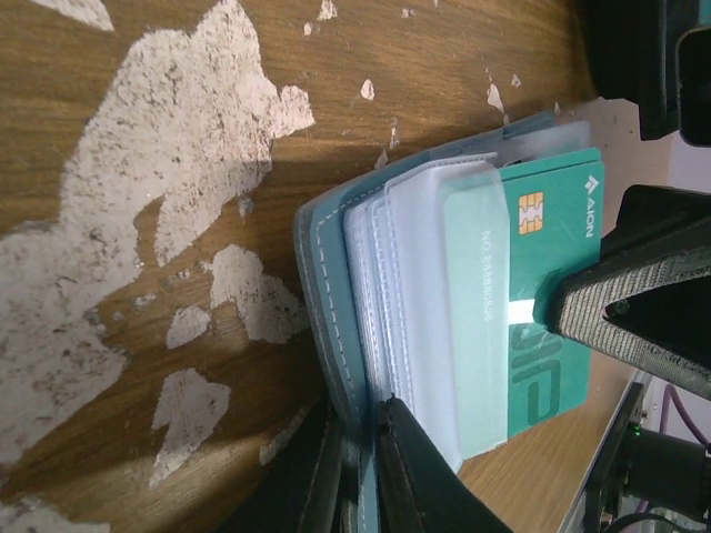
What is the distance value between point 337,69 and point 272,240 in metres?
0.038

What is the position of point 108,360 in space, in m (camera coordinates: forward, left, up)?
(0.061, 0.035, -0.013)

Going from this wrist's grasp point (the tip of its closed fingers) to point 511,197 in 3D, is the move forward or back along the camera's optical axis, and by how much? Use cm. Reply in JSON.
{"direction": "forward", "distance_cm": 2.2}

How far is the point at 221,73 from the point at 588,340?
0.125 m

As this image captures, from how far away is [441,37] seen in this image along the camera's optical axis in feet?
0.383

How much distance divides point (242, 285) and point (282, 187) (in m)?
0.020

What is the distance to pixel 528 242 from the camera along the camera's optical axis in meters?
0.124

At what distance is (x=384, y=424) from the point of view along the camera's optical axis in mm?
82

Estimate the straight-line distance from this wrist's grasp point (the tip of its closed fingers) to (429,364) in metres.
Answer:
0.024

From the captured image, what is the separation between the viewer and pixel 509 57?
5.91 inches

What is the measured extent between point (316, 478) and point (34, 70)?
0.213 ft

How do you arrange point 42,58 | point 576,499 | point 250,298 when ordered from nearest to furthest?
point 42,58 < point 250,298 < point 576,499

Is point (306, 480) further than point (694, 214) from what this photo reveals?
No

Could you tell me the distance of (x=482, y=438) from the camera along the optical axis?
0.130 meters

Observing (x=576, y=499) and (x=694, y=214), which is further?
(x=576, y=499)

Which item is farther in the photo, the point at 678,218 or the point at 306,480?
the point at 678,218

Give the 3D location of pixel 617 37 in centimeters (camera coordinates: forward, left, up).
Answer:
(20.3, -12.4, 11.0)

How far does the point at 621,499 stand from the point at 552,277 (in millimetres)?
375

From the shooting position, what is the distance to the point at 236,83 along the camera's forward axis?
7.2 cm

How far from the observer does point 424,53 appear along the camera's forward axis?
0.367 ft

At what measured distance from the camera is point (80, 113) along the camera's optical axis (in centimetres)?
5.6

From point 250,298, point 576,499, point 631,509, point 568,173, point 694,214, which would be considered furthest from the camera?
point 631,509

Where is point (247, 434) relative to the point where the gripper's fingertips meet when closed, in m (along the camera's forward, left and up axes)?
(-0.014, 0.021, 0.003)

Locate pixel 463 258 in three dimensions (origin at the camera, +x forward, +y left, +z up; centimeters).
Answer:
(10.8, -2.7, 0.3)

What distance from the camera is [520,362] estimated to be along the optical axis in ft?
0.442

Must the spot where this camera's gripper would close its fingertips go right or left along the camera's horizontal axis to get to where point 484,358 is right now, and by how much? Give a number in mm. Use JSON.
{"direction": "right", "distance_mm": 36}
